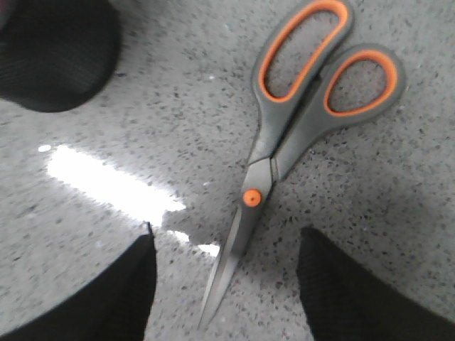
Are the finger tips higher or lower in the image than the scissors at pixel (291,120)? In the image, the finger tips appear lower than the scissors at pixel (291,120).
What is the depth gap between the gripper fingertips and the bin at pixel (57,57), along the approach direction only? Close to 7.7 cm.
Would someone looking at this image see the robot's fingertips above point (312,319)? Yes.
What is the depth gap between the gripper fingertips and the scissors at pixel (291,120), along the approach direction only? Close to 9.2 cm.
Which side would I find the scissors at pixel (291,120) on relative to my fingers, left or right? I'd say right.
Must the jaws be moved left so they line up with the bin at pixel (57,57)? yes
